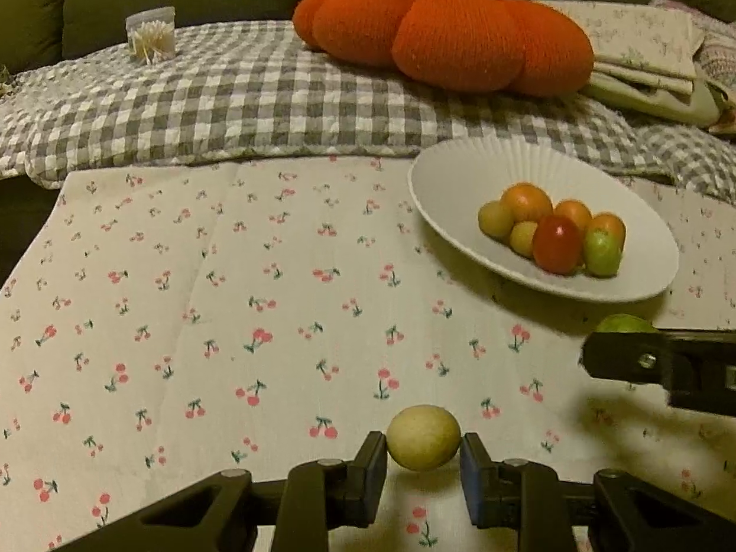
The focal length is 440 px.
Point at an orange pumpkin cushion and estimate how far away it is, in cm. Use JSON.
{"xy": [448, 31], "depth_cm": 33.7}
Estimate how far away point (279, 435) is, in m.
0.20
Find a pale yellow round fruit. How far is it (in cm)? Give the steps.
Location: (424, 437)
Opposite edges: (416, 405), (431, 470)
Span in pixels = √((431 − 416)² + (470 − 405)²) = 67 px
Real span ≈ 2.4 cm
Distance = focal length × real span ÷ span in pixels = 440 × 2.4 ÷ 67 = 15.8 cm
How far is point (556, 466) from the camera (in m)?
0.21
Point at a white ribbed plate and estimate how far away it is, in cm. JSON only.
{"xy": [489, 161], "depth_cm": 36.2}
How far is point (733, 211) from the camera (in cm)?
44.4
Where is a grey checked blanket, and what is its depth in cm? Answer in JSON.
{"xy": [223, 102], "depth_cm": 34.5}
